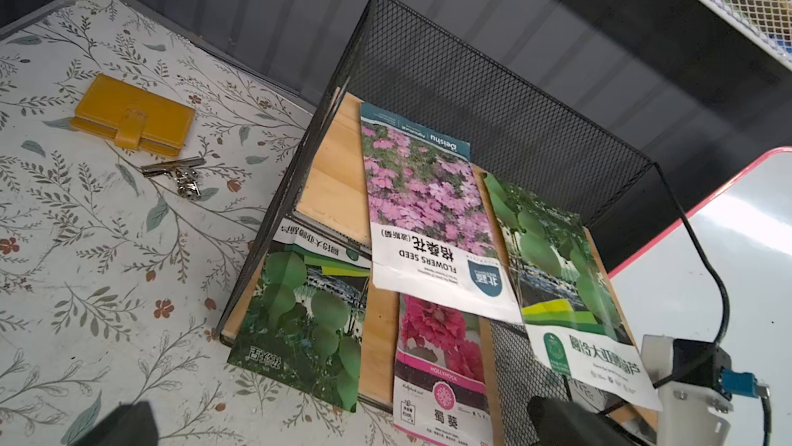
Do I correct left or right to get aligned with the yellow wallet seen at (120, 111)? My answer: left.
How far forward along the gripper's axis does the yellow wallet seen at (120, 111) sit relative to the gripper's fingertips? Roughly 0.357 m ahead of the tips.
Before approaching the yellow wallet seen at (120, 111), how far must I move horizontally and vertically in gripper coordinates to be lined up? It's 0.231 m left and 0.039 m down in the gripper's frame.
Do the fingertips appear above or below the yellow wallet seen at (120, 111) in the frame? In the frame, the fingertips are below the yellow wallet seen at (120, 111).
